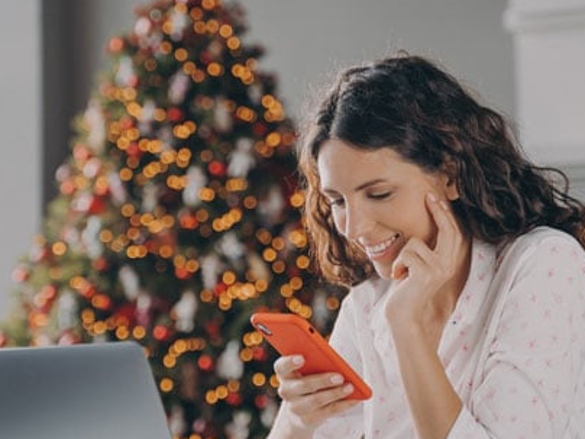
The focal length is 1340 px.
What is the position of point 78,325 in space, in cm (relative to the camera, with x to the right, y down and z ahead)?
(-60, 30, 373)

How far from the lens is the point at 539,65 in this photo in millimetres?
3694

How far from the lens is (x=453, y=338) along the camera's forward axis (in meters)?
1.80

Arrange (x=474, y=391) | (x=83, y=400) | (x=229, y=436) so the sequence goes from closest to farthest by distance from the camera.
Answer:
(x=83, y=400) < (x=474, y=391) < (x=229, y=436)

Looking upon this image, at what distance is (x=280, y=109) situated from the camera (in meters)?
3.89

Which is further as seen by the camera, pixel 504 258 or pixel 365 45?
pixel 365 45

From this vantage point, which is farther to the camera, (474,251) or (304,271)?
(304,271)

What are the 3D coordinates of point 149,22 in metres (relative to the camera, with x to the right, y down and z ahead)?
(-0.41, -0.57, 3.86)

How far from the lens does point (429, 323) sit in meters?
1.89

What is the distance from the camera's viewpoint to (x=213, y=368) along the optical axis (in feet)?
11.9

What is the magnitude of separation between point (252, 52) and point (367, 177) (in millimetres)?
2151

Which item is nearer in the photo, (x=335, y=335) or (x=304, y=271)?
(x=335, y=335)

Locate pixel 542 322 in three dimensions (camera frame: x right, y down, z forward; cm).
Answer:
(30, 13, 164)

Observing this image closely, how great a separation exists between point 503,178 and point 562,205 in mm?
225

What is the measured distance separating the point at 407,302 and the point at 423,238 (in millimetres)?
181

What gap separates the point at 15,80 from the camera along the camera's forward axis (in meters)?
4.60

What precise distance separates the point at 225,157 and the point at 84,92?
112 cm

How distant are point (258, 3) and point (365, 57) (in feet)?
1.51

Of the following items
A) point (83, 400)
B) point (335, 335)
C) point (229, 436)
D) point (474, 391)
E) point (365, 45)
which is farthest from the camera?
point (365, 45)

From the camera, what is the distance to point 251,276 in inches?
144

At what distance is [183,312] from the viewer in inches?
143

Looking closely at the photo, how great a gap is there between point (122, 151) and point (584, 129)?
128cm

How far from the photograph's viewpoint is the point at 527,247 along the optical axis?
1.75 metres
